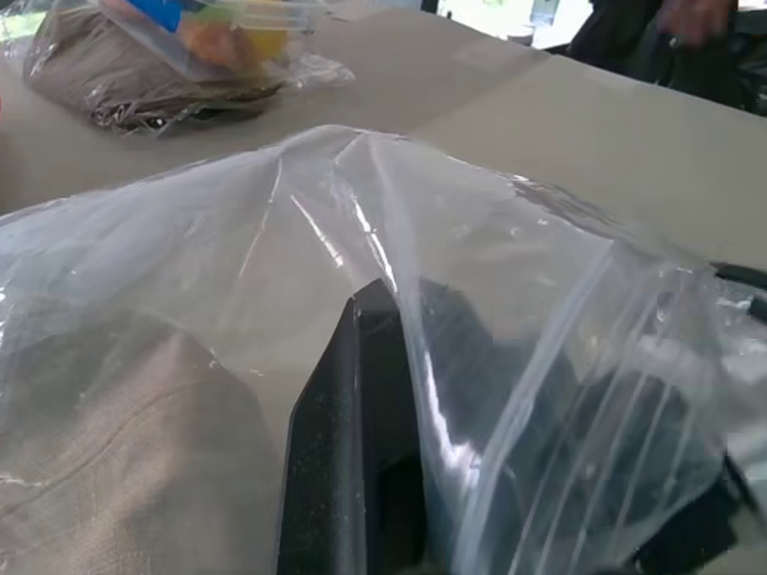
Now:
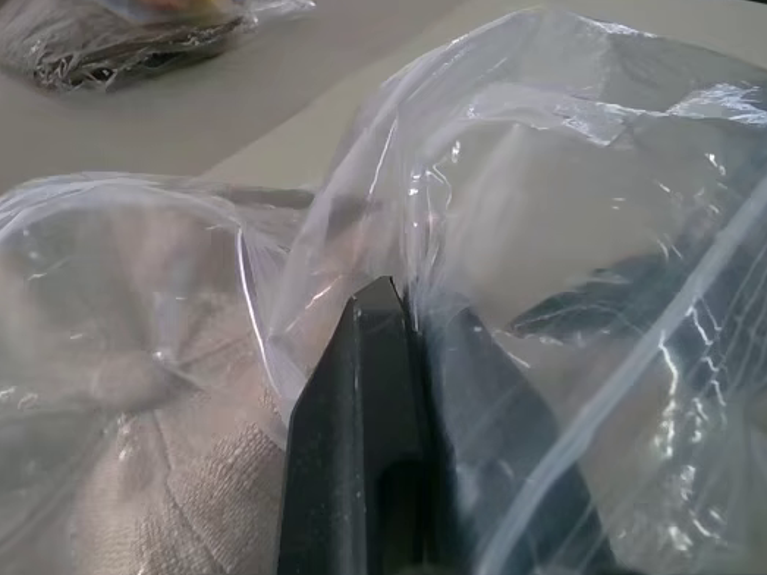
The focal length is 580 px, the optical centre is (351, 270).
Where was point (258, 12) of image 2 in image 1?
[303, 78]
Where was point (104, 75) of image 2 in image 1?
[157, 124]
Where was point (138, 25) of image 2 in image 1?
[193, 82]
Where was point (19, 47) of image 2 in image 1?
[81, 89]
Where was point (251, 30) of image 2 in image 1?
[294, 93]
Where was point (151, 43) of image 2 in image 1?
[203, 99]
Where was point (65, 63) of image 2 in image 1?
[123, 110]
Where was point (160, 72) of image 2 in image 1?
[207, 125]
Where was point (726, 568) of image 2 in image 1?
out of view
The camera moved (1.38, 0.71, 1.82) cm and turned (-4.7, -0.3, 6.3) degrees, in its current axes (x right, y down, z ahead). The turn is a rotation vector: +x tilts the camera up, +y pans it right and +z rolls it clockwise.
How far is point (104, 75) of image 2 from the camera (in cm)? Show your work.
Match in image 1: (157, 124)
Lens distortion: small
Without the rotation = (157, 124) rotated by (4.7, 0.3, -6.3) degrees = (138, 95)
Shift in x = 138 − 104 = 34 px
Pixels from centre = 138 − 351 = -213 px
Depth = (focal length × move right − pixels from centre × move ahead) ÷ shift = (580 × 1.38 − (-213) × 1.82) ÷ 34 = (800.4 − (-387.66)) ÷ 34 = 1188.06 ÷ 34 = 34.9 cm
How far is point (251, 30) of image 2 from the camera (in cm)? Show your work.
Match in image 1: (294, 93)
Lens distortion: small
Without the rotation = (294, 93) rotated by (4.7, 0.3, -6.3) degrees = (273, 47)
Shift in x = 273 − 251 = 22 px
Pixels from centre = 273 − 351 = -78 px
Depth = (focal length × move right − pixels from centre × move ahead) ÷ shift = (580 × 1.38 − (-78) × 1.82) ÷ 22 = (800.4 − (-141.96)) ÷ 22 = 942.36 ÷ 22 = 42.8 cm
